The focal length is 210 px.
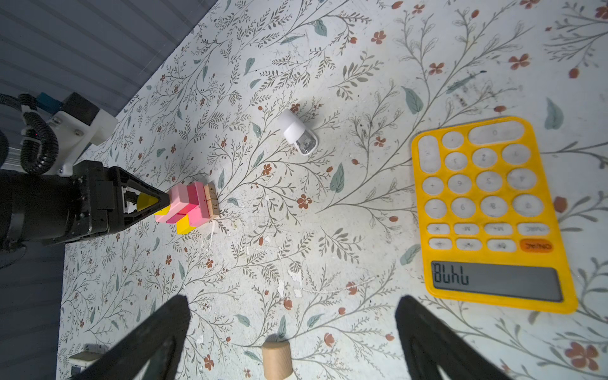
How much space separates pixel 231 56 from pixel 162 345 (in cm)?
42.4

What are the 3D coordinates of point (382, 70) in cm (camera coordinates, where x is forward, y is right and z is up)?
(24.9, 10.4, 12.6)

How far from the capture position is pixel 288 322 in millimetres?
252

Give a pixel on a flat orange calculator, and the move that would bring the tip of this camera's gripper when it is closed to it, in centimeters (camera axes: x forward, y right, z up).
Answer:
(487, 203), offset (7.8, 15.8, 3.6)

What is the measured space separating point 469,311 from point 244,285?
0.798 feet

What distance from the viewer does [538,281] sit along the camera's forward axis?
0.495ft

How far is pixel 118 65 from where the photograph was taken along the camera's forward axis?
1.739 feet

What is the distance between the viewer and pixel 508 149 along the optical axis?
17.3 centimetres

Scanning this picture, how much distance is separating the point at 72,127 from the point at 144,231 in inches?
10.17

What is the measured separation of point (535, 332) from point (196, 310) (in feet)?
1.24

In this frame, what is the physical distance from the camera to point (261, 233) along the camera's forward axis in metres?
0.29

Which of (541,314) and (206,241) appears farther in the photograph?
(206,241)

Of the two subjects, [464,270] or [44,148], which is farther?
[44,148]

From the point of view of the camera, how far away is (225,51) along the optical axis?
0.40m

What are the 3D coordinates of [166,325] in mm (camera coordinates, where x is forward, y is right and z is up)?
(78, -47, -48)

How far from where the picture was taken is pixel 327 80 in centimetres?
28.3

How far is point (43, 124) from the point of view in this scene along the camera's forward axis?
203mm
